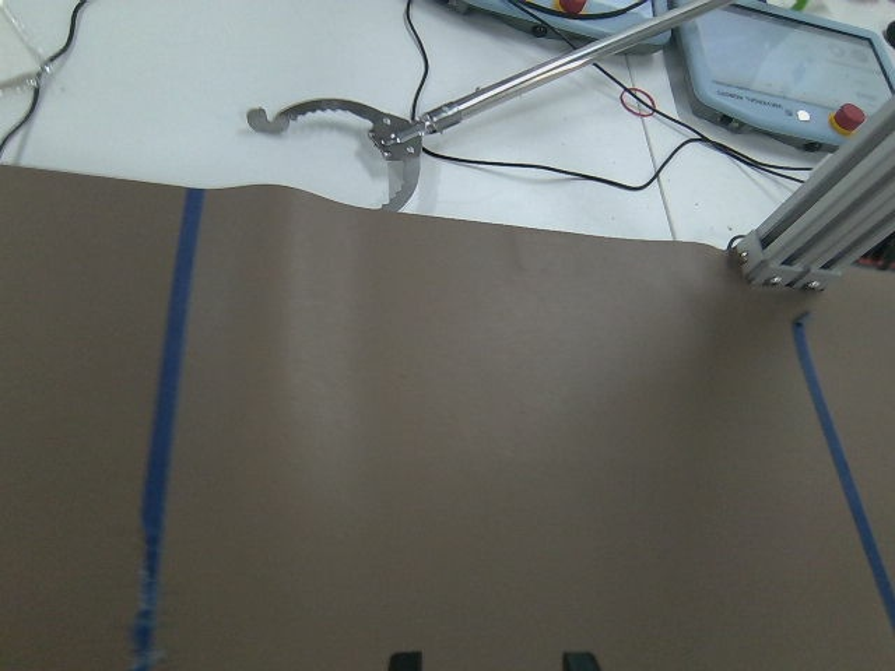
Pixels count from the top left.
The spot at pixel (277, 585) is 0.0 cm above the table.
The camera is 35.0 cm above the table.
